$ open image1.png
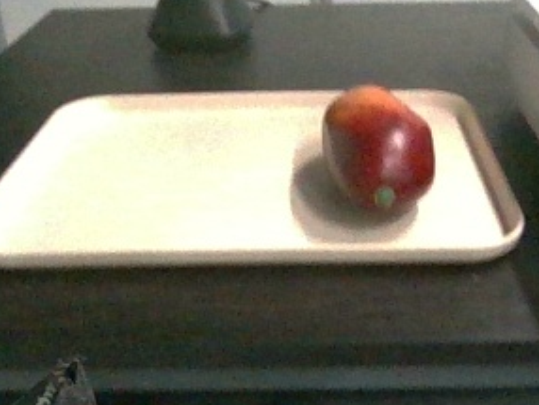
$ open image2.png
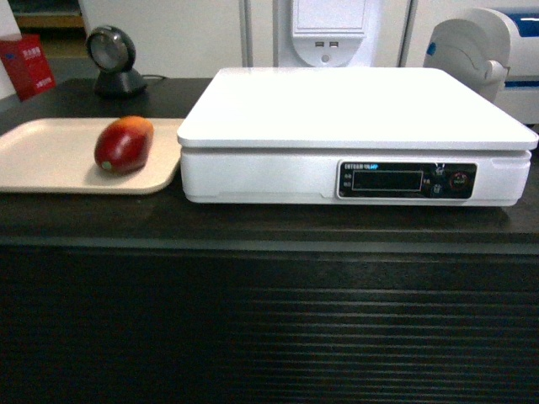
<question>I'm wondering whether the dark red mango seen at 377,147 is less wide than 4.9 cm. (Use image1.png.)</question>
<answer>No.</answer>
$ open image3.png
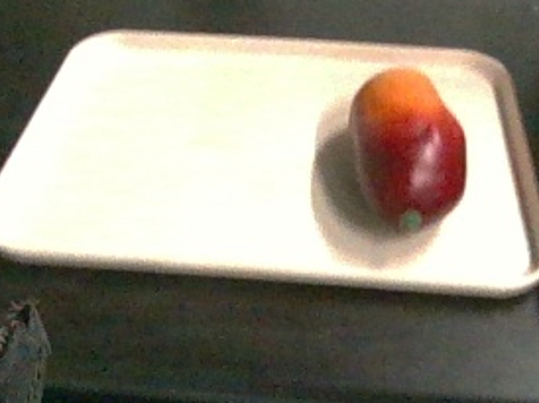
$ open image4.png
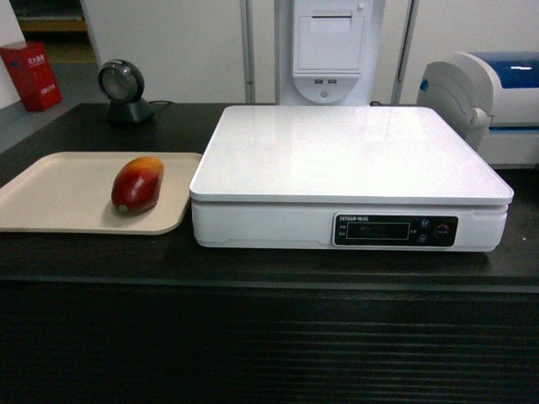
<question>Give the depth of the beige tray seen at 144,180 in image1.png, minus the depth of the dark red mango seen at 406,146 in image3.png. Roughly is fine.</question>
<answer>8 cm.</answer>
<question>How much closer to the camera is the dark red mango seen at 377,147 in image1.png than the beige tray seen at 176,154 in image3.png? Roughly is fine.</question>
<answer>7 cm.</answer>
